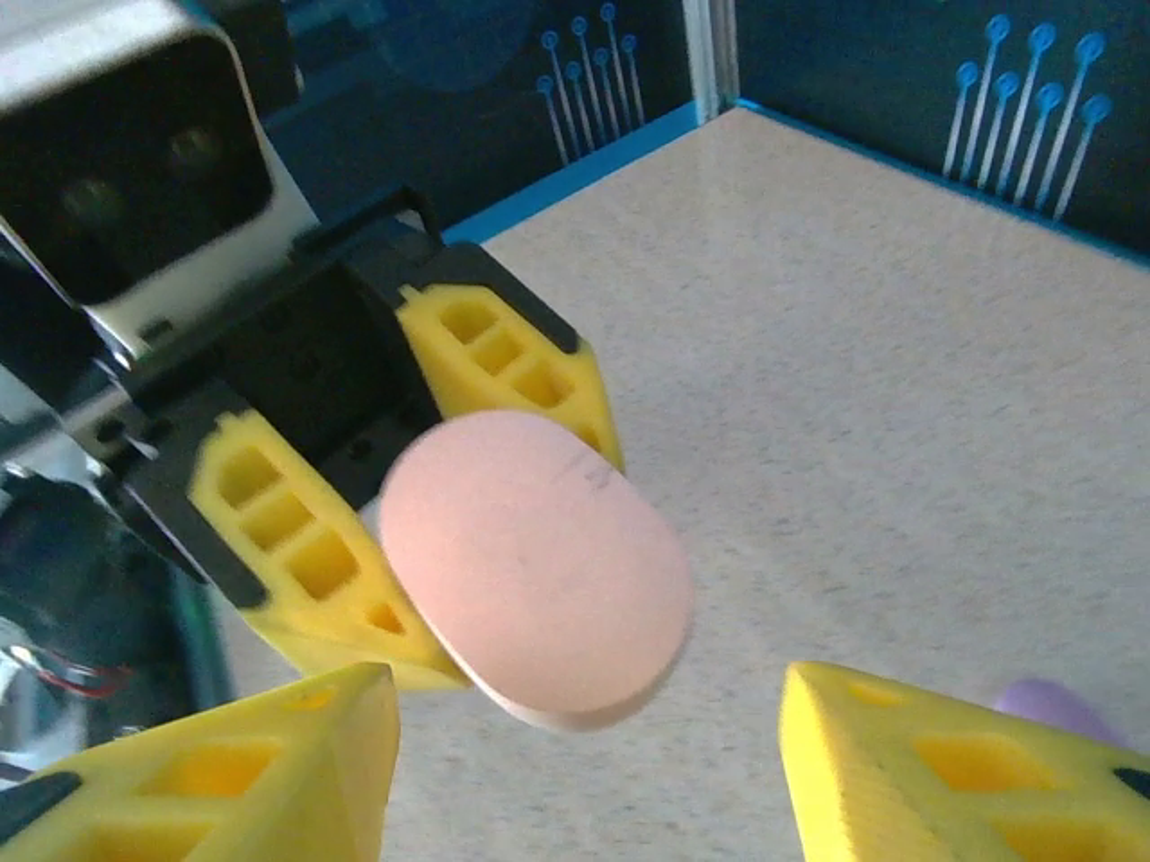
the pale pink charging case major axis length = 5.9 cm
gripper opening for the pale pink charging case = 3.9 cm
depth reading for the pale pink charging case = 11.3 cm
